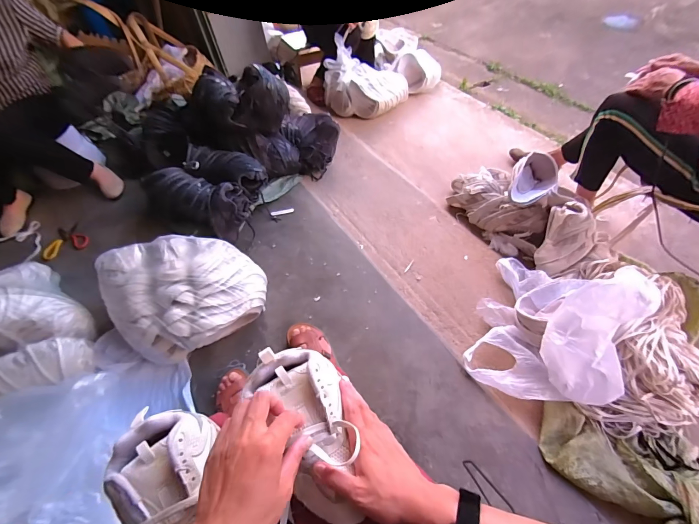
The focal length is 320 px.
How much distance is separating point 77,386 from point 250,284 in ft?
1.448

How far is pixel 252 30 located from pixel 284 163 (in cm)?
97.5

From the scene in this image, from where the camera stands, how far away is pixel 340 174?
139.0 centimetres

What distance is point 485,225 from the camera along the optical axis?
1193 mm

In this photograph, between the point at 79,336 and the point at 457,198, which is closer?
the point at 79,336

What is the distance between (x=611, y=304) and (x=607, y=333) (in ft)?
0.212

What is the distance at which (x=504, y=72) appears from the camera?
1923 millimetres

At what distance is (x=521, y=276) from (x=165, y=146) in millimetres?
1433

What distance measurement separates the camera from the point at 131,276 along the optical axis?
92.0 centimetres

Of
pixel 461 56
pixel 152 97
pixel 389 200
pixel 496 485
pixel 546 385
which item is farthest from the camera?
pixel 461 56

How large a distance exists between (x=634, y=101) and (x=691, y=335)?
2.189 feet

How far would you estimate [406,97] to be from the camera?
1676 millimetres

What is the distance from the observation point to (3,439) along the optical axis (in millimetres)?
700

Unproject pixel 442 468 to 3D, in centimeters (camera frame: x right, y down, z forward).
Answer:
(22.2, 49.1, 77.1)

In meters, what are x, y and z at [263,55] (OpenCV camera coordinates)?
(-0.484, -1.172, 1.829)

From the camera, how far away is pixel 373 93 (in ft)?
5.097

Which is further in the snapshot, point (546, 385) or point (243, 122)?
point (243, 122)

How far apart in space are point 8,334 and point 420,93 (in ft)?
6.308

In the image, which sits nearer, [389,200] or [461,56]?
[389,200]

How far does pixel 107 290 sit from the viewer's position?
0.936 m

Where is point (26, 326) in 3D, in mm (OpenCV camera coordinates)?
(-868, 172, 869)

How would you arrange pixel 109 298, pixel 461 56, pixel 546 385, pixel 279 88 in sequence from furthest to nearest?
1. pixel 461 56
2. pixel 279 88
3. pixel 109 298
4. pixel 546 385

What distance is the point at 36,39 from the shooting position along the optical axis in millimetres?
1076
